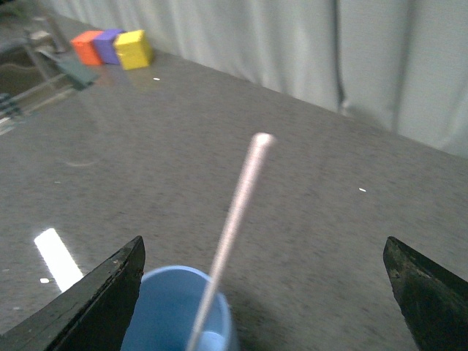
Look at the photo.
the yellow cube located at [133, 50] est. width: 0.076 meters.
